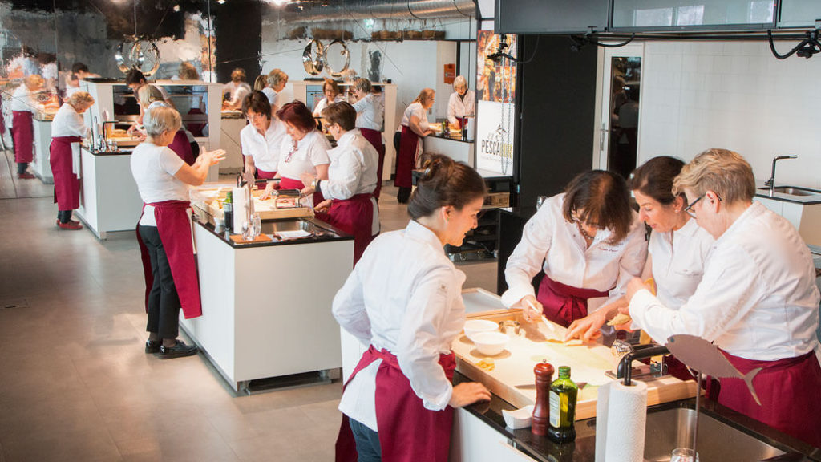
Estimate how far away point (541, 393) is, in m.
2.256
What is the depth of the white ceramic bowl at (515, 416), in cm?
231.6
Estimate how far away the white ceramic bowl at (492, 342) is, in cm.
277.7
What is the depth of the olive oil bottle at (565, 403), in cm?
222.1
